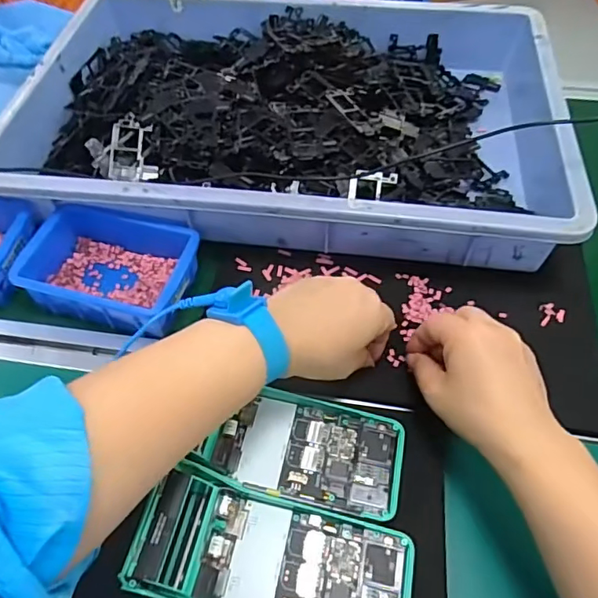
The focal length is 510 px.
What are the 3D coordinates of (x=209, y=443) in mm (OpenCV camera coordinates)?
(-60, 96, 341)

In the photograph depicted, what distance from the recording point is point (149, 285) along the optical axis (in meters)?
0.477

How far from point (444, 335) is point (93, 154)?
36.5 cm

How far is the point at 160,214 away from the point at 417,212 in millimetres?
229

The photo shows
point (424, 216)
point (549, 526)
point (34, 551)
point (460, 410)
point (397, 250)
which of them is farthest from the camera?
point (397, 250)

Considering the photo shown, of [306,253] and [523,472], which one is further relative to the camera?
[306,253]

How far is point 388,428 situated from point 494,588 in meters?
0.124

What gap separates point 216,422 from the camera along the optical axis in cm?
29.6

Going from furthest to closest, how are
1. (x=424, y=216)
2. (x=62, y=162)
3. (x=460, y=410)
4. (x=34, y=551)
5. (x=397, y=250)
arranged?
(x=62, y=162)
(x=397, y=250)
(x=424, y=216)
(x=460, y=410)
(x=34, y=551)

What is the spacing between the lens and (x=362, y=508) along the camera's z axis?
0.352 metres

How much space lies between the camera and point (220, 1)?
0.617 meters

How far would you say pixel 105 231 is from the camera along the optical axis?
1.611 feet

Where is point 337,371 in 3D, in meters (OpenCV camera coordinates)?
(0.027, 0.051, 0.360)

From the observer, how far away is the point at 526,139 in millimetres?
567

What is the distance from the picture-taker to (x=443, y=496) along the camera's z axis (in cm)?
37.6

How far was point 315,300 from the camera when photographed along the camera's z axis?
34.8 cm

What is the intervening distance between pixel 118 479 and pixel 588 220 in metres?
0.389

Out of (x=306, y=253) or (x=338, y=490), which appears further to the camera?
(x=306, y=253)

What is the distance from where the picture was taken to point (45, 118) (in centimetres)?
54.2

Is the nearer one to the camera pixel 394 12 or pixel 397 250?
pixel 397 250

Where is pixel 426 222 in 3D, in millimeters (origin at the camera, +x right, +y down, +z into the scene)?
(103, -62, 417)

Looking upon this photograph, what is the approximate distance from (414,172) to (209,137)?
0.671ft

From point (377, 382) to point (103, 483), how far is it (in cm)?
24.5
